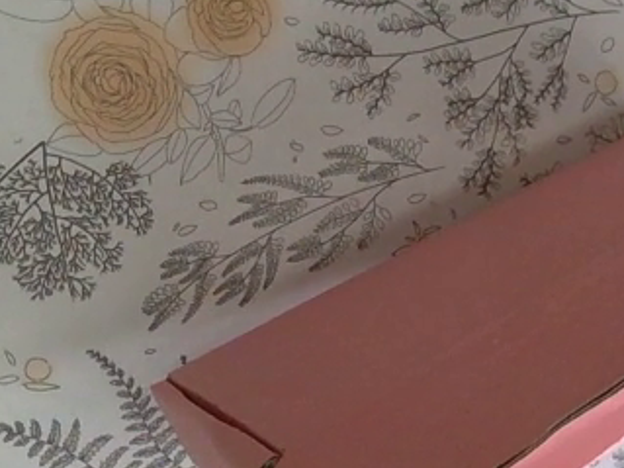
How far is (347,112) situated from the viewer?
257 mm

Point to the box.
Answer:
[556, 326]

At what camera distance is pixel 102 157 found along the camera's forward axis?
0.778ft

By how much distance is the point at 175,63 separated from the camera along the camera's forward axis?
244 mm

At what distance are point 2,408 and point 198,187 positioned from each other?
0.089m

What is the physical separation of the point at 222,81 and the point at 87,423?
11.5cm

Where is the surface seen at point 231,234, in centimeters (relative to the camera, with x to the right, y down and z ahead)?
(-2.6, 0.0, 24.6)

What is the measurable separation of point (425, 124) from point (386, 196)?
29mm

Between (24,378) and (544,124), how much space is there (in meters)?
0.195

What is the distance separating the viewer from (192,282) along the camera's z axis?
242mm

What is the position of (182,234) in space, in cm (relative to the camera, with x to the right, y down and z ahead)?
(-4.0, 0.0, 24.2)

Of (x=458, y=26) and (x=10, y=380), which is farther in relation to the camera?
(x=458, y=26)

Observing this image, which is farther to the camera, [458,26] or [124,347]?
[458,26]

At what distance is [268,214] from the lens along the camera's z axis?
249mm

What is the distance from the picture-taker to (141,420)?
235mm

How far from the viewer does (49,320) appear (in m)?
0.230

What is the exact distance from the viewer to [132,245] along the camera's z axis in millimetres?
238
